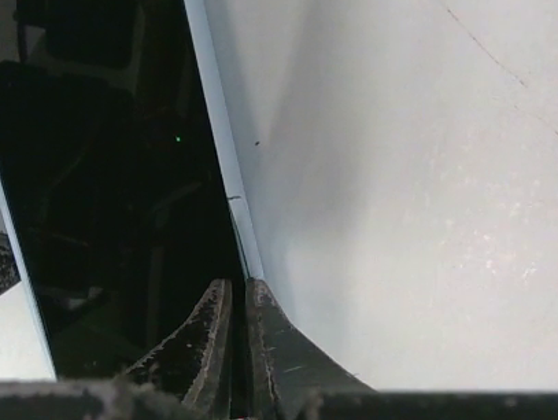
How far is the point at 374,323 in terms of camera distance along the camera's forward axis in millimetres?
158

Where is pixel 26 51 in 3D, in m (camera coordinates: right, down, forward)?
(-0.072, -0.045, 0.149)

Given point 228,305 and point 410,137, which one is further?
point 410,137

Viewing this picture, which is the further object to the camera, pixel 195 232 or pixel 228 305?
pixel 195 232

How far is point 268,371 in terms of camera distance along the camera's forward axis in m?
0.084

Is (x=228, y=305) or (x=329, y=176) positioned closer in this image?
(x=228, y=305)

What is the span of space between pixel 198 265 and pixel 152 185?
0.085 ft

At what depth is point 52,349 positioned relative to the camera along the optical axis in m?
0.164

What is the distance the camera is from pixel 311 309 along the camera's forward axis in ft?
0.526

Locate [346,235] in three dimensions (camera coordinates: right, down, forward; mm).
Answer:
(19, 7, 155)

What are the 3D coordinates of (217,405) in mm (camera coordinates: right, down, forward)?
(-8, 25, 66)

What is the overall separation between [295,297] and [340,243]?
2.1 cm

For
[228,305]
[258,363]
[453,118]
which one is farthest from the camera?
[453,118]

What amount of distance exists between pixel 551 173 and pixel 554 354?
51mm

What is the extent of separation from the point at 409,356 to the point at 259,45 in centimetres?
9.8

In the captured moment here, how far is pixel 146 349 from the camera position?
0.158 metres

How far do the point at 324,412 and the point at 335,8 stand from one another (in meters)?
0.129

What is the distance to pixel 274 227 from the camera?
6.20 inches

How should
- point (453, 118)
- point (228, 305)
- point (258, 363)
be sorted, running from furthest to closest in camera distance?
point (453, 118) → point (228, 305) → point (258, 363)

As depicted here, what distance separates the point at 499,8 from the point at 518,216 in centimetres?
5.3

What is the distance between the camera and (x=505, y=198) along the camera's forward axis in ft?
0.479

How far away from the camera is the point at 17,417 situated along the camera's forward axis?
32 millimetres

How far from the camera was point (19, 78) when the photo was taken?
151 millimetres
